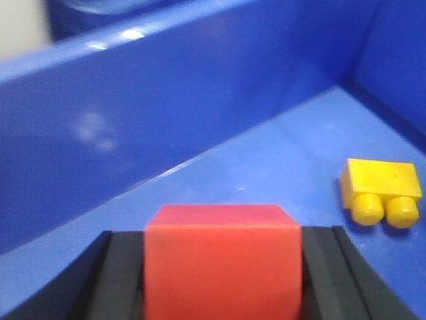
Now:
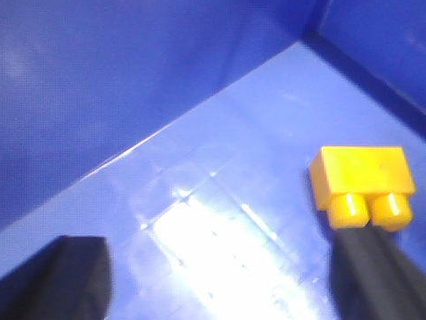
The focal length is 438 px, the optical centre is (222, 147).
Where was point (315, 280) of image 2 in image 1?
hidden
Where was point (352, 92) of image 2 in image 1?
[380, 126]
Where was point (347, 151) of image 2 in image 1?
[369, 164]
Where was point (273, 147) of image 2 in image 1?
[312, 162]
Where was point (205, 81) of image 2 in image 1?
[262, 109]
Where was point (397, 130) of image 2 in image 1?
[416, 157]
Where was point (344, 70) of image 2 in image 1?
[374, 110]
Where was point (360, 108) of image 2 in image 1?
[386, 138]
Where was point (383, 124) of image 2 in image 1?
[404, 151]
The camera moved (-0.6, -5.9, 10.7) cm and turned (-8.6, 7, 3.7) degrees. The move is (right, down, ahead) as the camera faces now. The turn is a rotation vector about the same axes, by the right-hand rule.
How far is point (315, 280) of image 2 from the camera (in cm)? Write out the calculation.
Same point in image 1: hidden, so can't triangulate
Estimated depth ≈ 30.6 cm
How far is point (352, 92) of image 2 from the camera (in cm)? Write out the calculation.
Same point in image 1: (380, 126)
Lens distortion: small
With the camera's turn undone = (380, 126) rotated by (8.6, -7, -3.7) degrees = (321, 53)
Disparity in y = 53 - 92 = -39 px
Pixels from centre = 53 - 147 = -94 px
Depth = (focal length × move down - pixels from centre × move ahead) / disparity = (438 × (-5.9) - (-94) × 10.7) / (-39) = (-2584.2 - (-1005.8)) / (-39) = -1578.4 / (-39) = 40.5 cm
